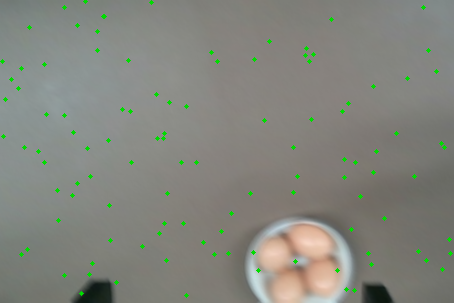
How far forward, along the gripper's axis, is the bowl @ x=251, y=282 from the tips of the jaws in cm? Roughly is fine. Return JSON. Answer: {"estimate_cm": 33}
